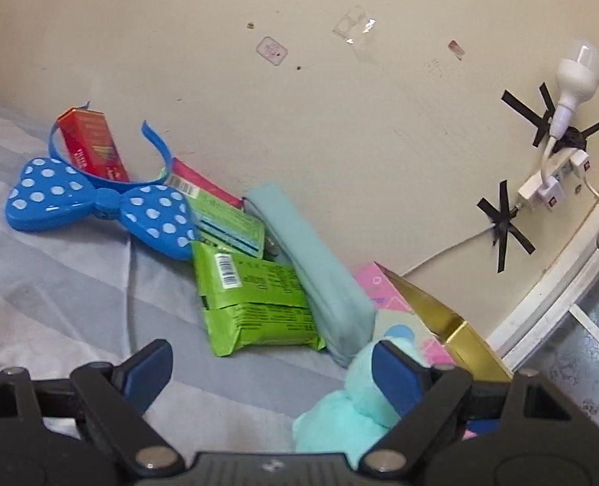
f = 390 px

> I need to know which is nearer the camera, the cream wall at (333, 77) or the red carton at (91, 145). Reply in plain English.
The red carton is nearer the lens.
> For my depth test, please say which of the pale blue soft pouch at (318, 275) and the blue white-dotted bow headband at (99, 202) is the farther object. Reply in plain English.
The pale blue soft pouch, it's more distant.
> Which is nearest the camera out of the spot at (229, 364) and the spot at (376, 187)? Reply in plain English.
Pretty sure it's the spot at (229, 364).
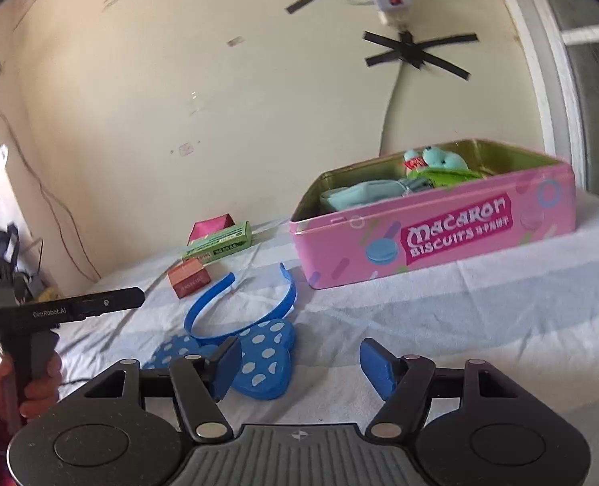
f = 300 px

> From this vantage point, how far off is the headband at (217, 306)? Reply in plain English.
Depth: 35.6 centimeters.
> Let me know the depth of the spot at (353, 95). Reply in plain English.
About 46.6 centimeters from the camera.
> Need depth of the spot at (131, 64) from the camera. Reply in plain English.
It's roughly 47.9 centimeters from the lens.
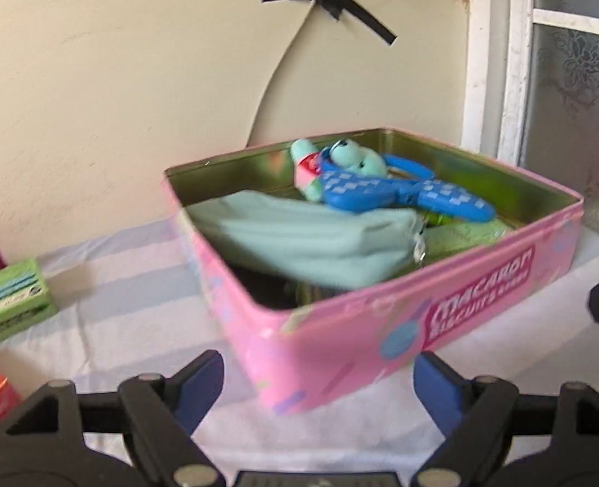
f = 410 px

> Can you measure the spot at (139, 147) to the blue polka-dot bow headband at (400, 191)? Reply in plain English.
Just about 28.4 centimeters.
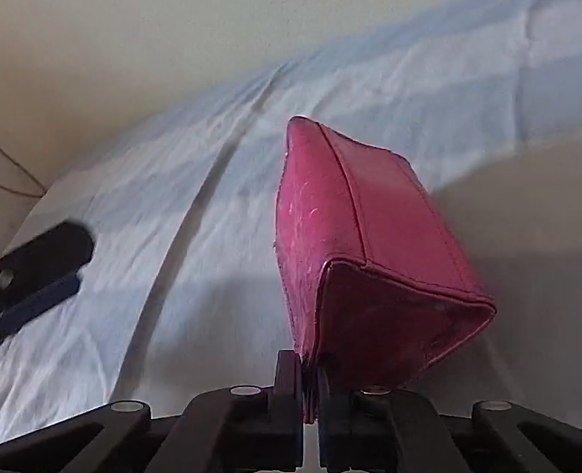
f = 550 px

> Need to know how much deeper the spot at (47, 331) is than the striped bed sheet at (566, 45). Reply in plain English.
13.5 centimeters.
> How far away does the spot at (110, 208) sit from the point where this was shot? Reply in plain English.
44.7 centimeters, roughly.
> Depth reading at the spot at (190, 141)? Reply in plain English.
Close to 43.7 centimeters.
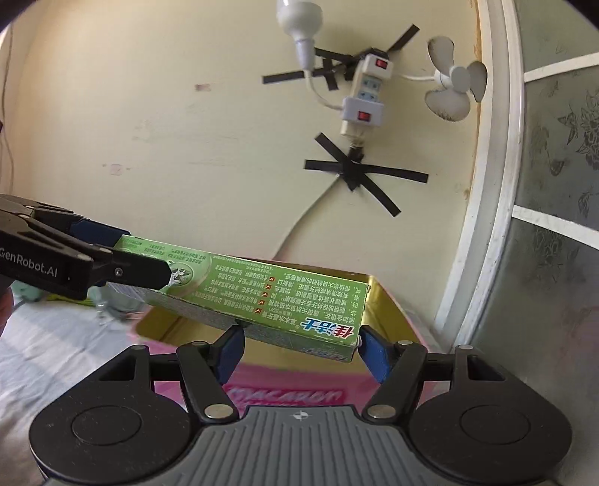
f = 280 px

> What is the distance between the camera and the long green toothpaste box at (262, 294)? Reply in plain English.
Close to 13.8 centimeters.
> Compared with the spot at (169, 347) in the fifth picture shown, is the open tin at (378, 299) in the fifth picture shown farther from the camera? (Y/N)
Y
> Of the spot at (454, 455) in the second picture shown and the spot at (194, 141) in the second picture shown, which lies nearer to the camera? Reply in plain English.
The spot at (454, 455) in the second picture shown is nearer.
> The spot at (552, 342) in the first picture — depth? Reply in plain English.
71.3 centimeters or so.
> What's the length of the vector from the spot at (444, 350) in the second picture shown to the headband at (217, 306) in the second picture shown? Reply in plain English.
About 27.0 centimeters apart.
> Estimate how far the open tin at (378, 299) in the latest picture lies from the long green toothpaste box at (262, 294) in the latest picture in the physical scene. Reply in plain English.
About 35.6 centimeters.
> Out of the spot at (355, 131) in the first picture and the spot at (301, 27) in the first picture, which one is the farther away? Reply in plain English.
It's the spot at (355, 131) in the first picture.
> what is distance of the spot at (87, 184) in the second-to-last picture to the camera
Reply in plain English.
I'd estimate 53.9 centimeters.
